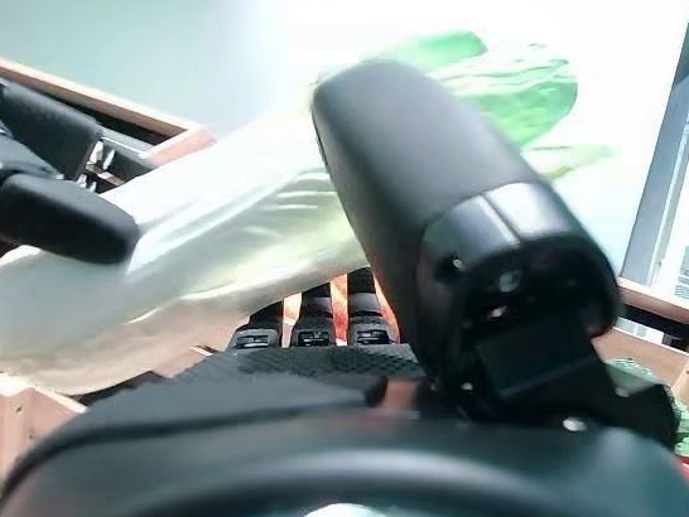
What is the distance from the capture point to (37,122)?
192 millimetres

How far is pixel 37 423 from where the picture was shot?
17.24 inches

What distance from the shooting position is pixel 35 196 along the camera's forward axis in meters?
0.124

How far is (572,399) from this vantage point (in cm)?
5.4

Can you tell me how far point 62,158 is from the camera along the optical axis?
203mm

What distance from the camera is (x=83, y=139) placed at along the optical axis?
205 mm

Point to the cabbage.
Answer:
(232, 226)
